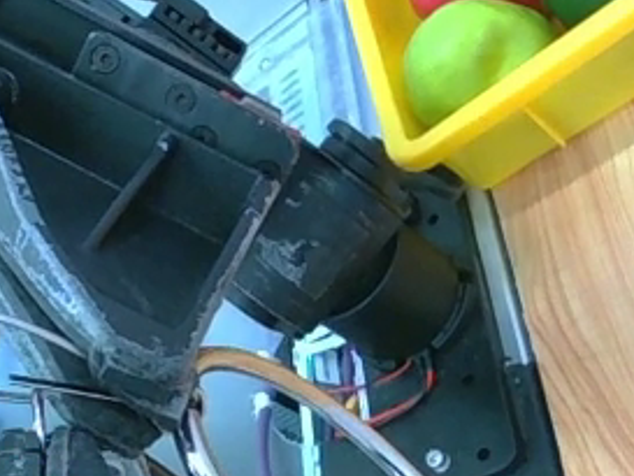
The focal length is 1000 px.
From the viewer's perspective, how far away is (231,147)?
20.8 cm

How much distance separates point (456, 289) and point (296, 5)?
0.334m

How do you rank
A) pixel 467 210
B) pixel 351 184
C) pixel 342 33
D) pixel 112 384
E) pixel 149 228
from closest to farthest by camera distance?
pixel 112 384 → pixel 149 228 → pixel 351 184 → pixel 467 210 → pixel 342 33

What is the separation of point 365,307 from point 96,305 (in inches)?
13.30

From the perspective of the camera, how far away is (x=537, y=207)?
0.535 metres

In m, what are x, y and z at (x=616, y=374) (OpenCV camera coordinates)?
(0.122, 0.059, 0.464)

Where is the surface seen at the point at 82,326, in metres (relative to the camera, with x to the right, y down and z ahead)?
(-0.035, 0.013, 0.148)

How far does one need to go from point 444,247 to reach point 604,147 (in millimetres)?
84

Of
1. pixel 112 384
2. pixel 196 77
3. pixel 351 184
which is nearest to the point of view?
pixel 112 384

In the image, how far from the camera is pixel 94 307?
0.150 m

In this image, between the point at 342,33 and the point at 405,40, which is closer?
the point at 405,40

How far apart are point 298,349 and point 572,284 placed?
0.519ft

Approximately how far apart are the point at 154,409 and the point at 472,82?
1.293 ft

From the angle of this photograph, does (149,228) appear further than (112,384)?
Yes

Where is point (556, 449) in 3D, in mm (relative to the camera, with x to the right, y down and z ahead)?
(99, 92, 465)

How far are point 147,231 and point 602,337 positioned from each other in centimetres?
32.6

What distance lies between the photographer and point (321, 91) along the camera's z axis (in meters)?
0.699

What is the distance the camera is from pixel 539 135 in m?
0.531

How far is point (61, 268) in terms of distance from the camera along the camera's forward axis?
0.509 feet

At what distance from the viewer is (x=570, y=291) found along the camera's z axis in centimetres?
49.9

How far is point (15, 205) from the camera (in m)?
0.167

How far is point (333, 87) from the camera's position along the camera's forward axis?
69.3 cm
